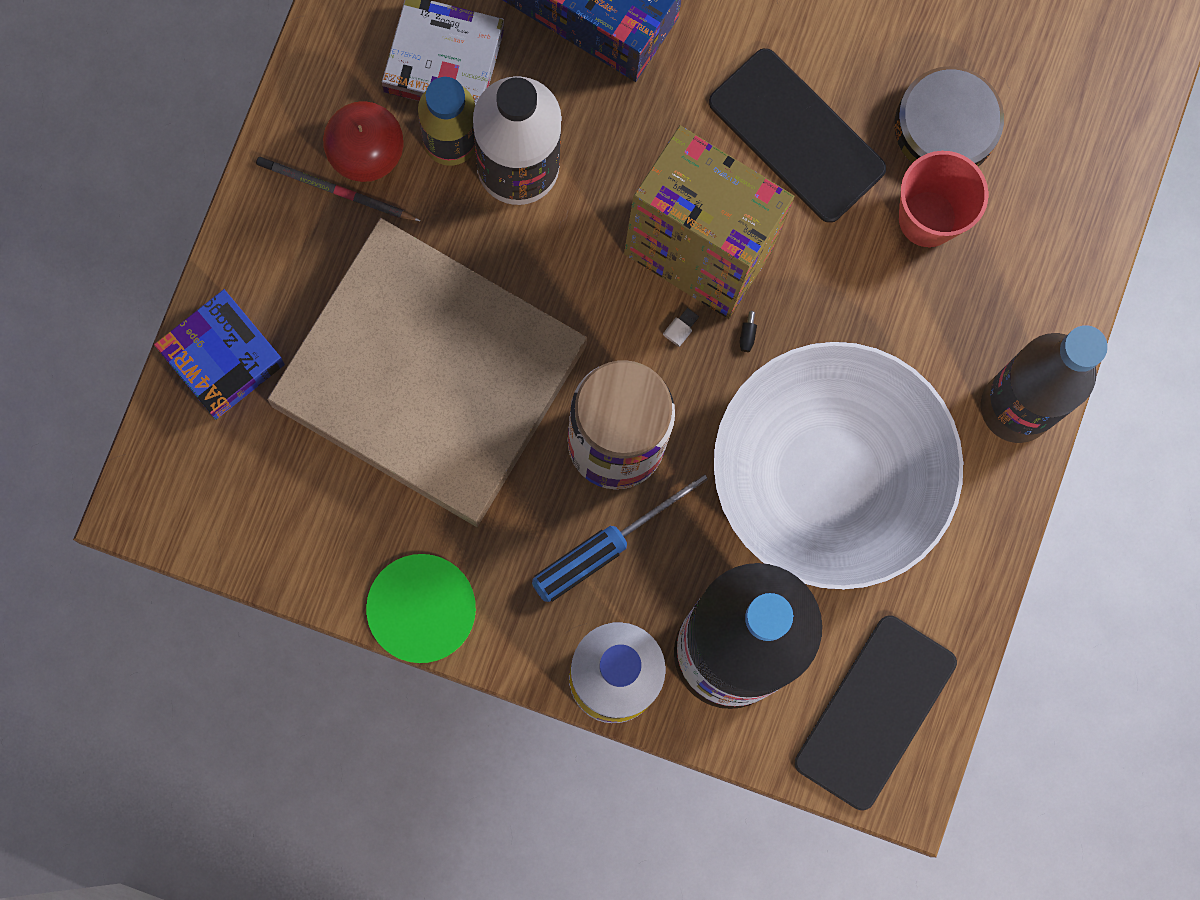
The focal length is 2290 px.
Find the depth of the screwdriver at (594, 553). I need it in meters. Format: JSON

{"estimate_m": 1.79}

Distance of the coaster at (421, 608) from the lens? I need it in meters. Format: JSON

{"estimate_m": 1.79}

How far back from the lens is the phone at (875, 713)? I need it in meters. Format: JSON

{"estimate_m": 1.79}

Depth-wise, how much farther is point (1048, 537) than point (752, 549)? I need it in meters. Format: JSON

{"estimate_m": 1.01}

